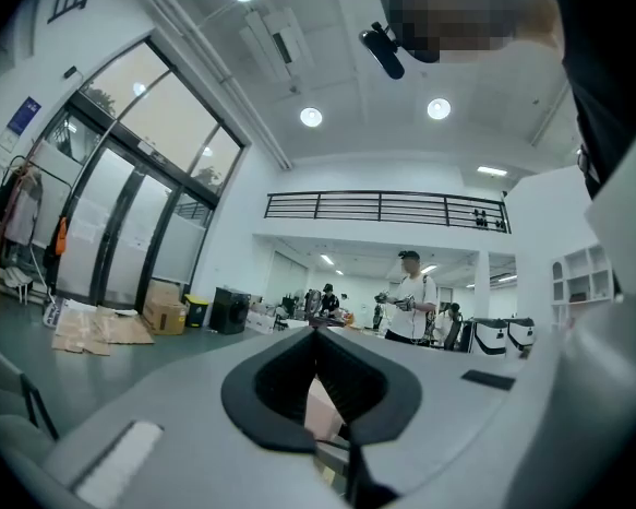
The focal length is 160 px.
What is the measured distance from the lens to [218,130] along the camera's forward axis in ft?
9.12

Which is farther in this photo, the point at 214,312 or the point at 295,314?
the point at 295,314

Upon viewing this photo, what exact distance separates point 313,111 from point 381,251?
3436mm

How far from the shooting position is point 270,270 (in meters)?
4.70

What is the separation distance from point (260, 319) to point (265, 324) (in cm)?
17.3

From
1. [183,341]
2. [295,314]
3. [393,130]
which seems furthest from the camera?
[295,314]

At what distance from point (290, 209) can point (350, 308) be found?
4648 millimetres

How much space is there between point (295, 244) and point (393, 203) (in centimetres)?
266.7

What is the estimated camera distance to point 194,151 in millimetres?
2410

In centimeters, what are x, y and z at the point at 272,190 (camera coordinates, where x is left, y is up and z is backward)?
(130.2, 182.2, -438.9)

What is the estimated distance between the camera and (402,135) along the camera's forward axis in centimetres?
344.3

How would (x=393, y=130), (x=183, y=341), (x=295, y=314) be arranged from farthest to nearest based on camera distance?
(x=295, y=314) → (x=393, y=130) → (x=183, y=341)

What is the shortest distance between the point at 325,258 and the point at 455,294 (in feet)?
19.25

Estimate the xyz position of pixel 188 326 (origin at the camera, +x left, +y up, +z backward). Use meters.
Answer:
(2.188, -1.248, -2.242)

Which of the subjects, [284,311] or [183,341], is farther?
[284,311]

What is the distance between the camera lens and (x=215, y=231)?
114.51 inches

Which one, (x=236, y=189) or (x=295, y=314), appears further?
(x=295, y=314)

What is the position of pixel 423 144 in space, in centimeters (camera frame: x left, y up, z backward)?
(-264.2, 266.8, -320.2)

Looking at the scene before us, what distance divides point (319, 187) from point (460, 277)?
5.56m

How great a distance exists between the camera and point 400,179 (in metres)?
3.33

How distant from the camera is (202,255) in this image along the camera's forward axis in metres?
2.83

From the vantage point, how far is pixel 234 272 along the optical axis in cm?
347.0

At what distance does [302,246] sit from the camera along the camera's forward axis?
14.802 feet
